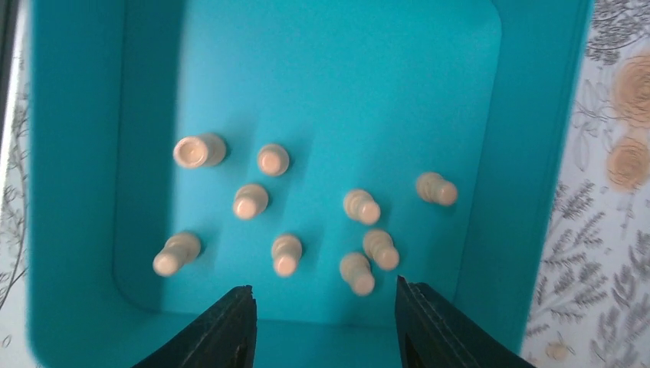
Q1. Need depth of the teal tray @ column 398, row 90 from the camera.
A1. 0.167m.

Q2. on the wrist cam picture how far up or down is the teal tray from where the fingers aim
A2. Up: 0.044m.

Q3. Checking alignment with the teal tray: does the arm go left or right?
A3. Right.

